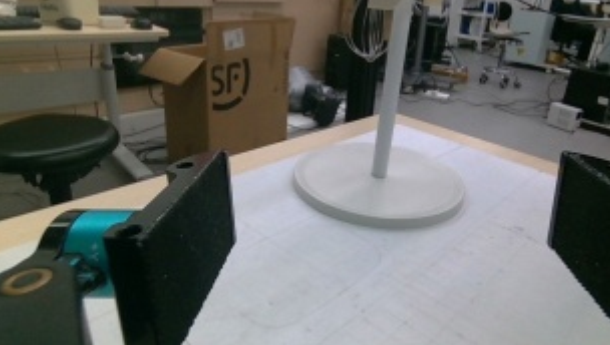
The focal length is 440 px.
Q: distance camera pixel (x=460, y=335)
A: Roughly 314 mm from the viewpoint.
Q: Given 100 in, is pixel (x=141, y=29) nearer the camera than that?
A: yes
